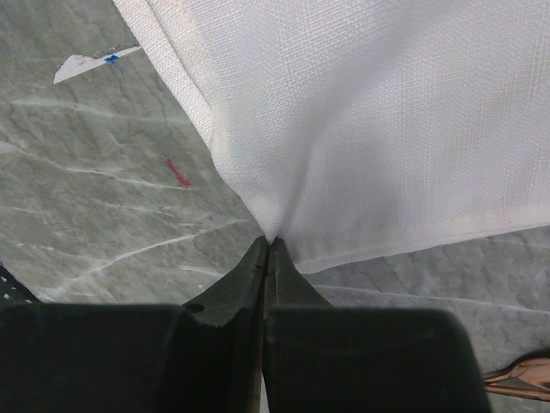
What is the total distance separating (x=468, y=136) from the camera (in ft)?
0.379

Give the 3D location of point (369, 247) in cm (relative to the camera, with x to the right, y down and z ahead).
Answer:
(3.9, 1.9, 15.0)

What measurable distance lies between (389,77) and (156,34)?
0.249ft

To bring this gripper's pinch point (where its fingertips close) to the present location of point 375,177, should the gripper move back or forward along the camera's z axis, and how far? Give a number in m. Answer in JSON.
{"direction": "back", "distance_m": 0.020}

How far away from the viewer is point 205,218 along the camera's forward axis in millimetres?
151

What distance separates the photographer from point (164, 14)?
4.07 inches

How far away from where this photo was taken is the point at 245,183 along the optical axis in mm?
133

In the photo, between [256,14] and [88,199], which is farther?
[88,199]

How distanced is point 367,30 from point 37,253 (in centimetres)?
19.0

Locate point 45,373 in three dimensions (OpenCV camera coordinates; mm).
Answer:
(-21, 15, 30)

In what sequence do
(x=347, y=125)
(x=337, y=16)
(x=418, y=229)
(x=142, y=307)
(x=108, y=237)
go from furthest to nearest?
1. (x=108, y=237)
2. (x=418, y=229)
3. (x=347, y=125)
4. (x=337, y=16)
5. (x=142, y=307)

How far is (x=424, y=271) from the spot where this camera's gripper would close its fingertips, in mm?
73

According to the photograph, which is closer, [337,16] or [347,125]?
[337,16]

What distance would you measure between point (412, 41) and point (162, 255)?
0.460 feet

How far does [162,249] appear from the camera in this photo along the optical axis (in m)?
0.166

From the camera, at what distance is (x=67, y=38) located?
0.112 meters

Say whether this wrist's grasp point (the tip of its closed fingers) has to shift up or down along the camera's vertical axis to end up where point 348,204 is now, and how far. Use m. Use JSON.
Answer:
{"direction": "up", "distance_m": 0.019}

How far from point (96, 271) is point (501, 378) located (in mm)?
236

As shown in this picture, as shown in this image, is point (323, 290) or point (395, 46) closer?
point (395, 46)

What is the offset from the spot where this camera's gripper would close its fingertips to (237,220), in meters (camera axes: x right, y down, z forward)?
(-0.014, -0.011, 0.000)

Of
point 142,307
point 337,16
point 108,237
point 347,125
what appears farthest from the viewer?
point 108,237

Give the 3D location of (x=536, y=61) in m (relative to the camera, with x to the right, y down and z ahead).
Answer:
(0.077, -0.043, 0.100)

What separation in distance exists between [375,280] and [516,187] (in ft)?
0.233

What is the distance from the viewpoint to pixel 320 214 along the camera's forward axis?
0.142 metres

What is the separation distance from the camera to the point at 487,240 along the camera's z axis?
0.464 ft

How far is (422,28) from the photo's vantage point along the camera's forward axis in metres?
0.098

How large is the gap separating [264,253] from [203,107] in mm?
57
